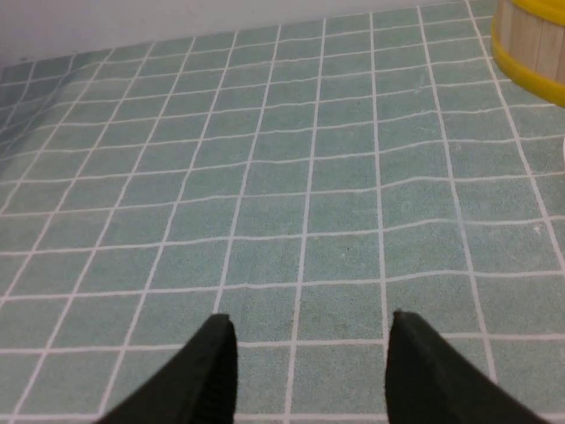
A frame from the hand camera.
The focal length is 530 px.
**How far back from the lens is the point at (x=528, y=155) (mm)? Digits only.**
340

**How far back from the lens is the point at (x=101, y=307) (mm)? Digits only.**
308

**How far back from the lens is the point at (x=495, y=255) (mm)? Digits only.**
285

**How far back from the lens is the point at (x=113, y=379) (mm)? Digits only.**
270

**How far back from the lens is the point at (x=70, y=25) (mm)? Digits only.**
611

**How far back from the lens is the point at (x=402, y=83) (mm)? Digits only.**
430

